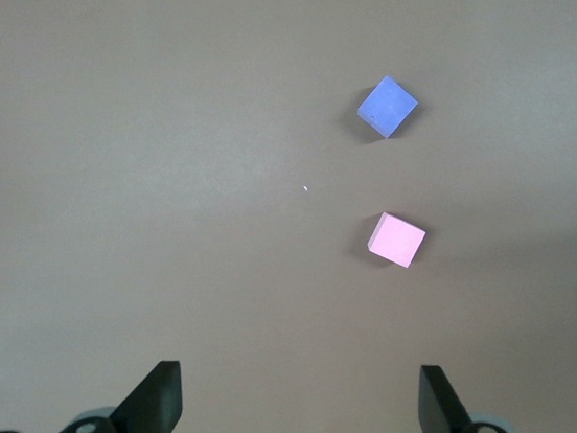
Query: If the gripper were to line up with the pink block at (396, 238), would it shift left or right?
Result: Confirmed: right.
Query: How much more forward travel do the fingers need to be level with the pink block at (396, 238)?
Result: 43.2 cm from the fingertips.
